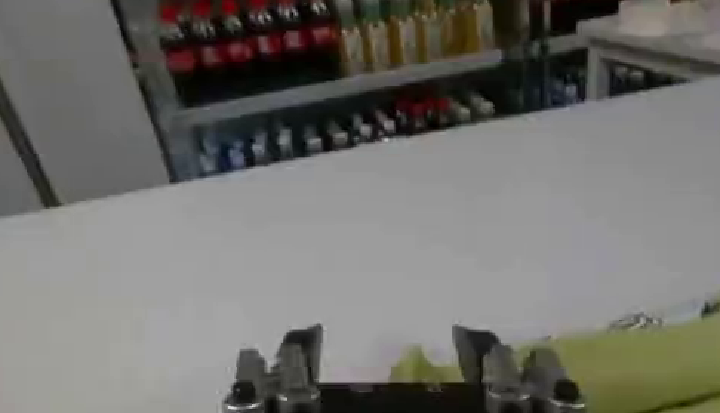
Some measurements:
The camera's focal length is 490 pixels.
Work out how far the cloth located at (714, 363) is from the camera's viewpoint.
24.0 cm

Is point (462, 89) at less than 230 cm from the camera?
yes

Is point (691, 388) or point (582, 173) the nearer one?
point (691, 388)

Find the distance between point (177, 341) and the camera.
34.3 cm

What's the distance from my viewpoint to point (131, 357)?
33.4 cm

